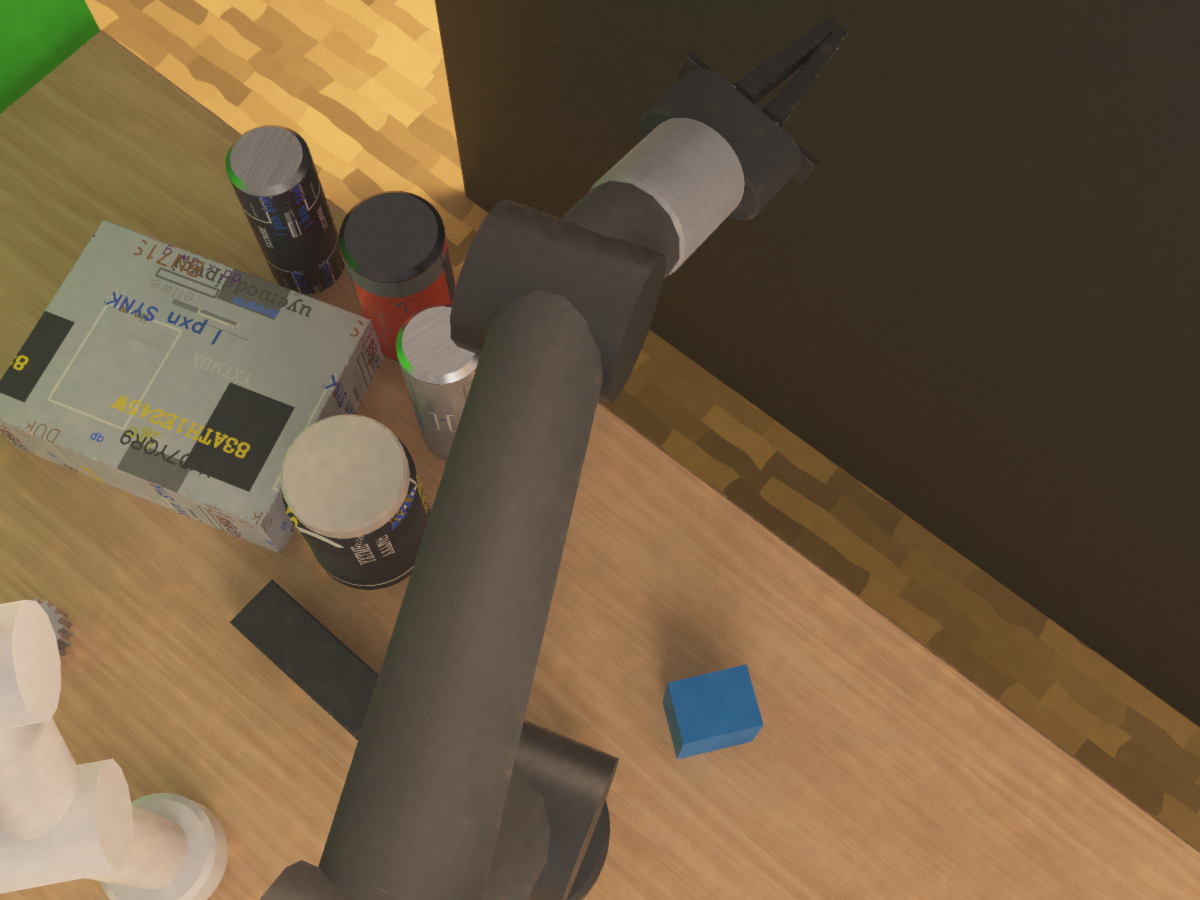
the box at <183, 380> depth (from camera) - 829 millimetres.
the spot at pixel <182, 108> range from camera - 980 millimetres.
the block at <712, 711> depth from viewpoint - 753 millimetres.
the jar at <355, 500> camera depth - 739 millimetres.
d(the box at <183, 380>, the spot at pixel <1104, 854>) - 644 millimetres.
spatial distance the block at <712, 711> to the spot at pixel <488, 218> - 313 millimetres.
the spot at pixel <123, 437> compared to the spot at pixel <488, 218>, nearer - The spot at pixel <488, 218>.
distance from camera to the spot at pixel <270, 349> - 838 millimetres.
